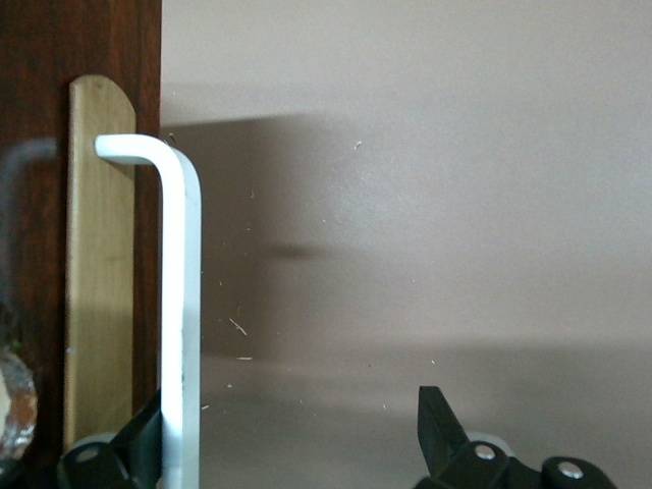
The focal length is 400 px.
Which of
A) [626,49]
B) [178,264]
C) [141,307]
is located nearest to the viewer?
[178,264]

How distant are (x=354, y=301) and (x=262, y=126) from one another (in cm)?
13.9

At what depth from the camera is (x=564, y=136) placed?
24.1 centimetres

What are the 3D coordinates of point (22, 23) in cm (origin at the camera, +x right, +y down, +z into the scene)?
(-9.3, -6.9, 12.0)

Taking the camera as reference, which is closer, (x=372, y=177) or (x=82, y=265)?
(x=82, y=265)

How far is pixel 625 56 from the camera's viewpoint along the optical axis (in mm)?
236

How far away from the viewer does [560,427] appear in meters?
0.24

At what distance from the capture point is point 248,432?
277mm

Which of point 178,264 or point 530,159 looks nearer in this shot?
point 178,264

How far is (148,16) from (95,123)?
66mm

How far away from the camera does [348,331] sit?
0.27m

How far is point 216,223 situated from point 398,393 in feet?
0.57

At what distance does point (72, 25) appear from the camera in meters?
0.14

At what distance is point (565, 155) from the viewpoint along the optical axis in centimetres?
24.1

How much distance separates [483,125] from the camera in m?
0.25

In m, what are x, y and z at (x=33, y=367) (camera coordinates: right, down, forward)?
(-0.089, 0.035, 0.117)

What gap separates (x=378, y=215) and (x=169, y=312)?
16.7 centimetres

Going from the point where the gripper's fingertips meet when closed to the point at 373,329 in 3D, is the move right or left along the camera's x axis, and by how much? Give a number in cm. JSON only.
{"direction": "right", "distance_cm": 4.0}

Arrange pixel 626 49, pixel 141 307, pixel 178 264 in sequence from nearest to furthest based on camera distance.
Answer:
1. pixel 178 264
2. pixel 141 307
3. pixel 626 49

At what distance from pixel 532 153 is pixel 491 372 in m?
0.14

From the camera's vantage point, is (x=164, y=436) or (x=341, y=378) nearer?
(x=164, y=436)

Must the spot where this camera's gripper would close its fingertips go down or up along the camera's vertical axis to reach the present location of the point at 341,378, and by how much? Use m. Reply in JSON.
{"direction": "down", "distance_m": 0.025}

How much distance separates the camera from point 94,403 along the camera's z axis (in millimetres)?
131

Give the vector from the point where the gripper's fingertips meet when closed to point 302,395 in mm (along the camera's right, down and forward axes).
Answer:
(-8, 38, 106)

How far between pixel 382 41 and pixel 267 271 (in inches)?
6.91

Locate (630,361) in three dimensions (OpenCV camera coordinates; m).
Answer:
(0.177, 0.066, 0.231)

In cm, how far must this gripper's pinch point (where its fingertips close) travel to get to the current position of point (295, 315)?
11.0
